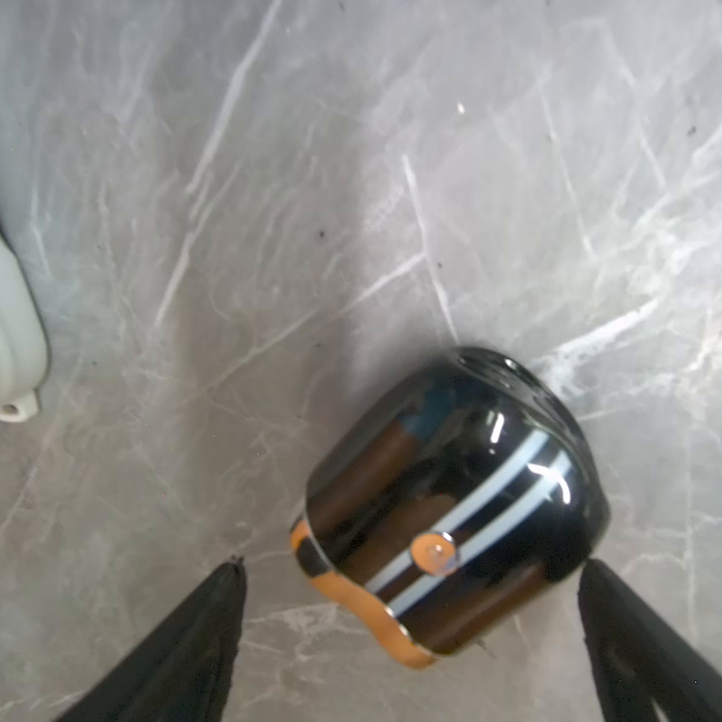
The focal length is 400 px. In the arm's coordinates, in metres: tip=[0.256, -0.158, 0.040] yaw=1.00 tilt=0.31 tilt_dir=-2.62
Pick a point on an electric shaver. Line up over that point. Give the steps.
Electric shaver: at (448, 500)
Going straight down, the gripper lands at: (413, 583)
Gap right in the image ≈ 0.008 m
Gap up in the image ≈ 0.026 m
Image right, in the arm's axes = (cos(yaw), sin(yaw)) = (cos(1.00), sin(1.00)) = (0.540, 0.841)
Image up, in the arm's axes = (-sin(yaw), cos(yaw)) = (-0.841, 0.540)
Move = gap right * image right + gap up * image up = 0.008 * (0.540, 0.841) + 0.026 * (-0.841, 0.540) = (-0.018, 0.021) m
Target = tip + move = (0.256, -0.158) + (-0.018, 0.021) = (0.238, -0.137) m
Length of the move = sqrt((-0.018)^2 + 0.021^2) = 0.028 m
Lined up to begin with (within 0.02 m)? 0.028 >= 0.02, so no
